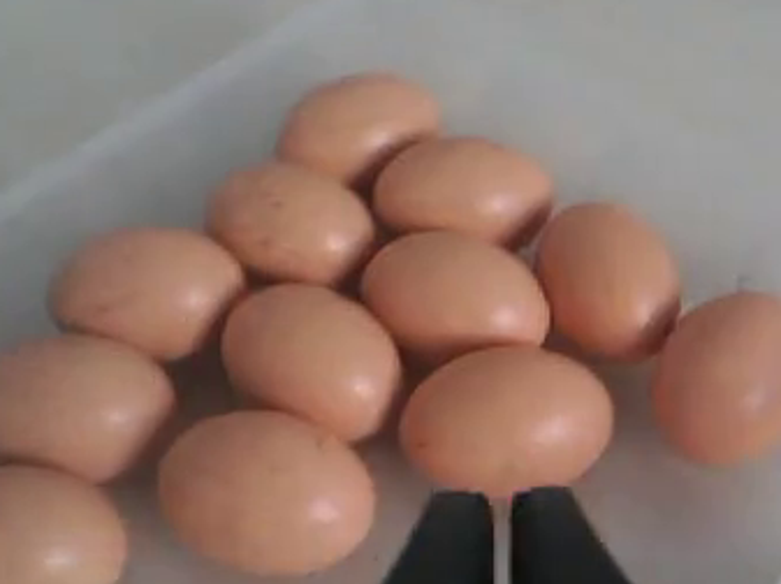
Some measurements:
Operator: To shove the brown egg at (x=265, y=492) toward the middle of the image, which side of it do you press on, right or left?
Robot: Left
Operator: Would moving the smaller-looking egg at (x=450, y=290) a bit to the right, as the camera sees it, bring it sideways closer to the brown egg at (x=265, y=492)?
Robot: No
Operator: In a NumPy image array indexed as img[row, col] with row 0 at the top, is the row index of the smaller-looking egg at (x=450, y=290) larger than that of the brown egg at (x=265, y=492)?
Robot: No
